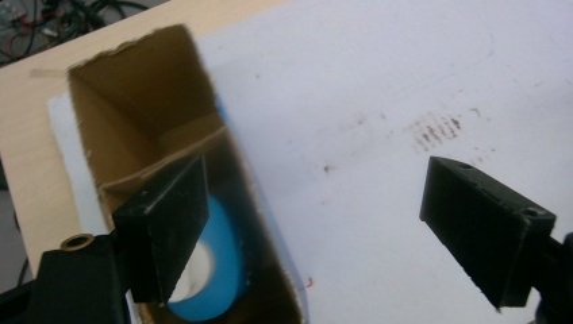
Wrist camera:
When you look at this photo, can you tell me which of the two, the mat located at (379, 81) or the bottle located at (223, 270), is positioned farther away from the camera that took it?
mat
Estimate how far from the lens pixel (169, 14) is. Give it in centimetres. Number only.
44.1
Pixel (166, 274) or pixel (458, 126): which one is nearer the camera?
pixel (166, 274)
Kindly provide the distance between the bottle located at (223, 270) and the mat located at (379, 81). Give it in centimetres. Number only.
32.1
How far away does pixel (547, 234) sit from the point where this was shot? Give it in centimetres. Number only.
6.4
I want to know how far pixel (204, 112) is from the camera. Give it in centimetres. Number only.
37.2
Is pixel (437, 245) more in the foreground than pixel (320, 46)?
yes
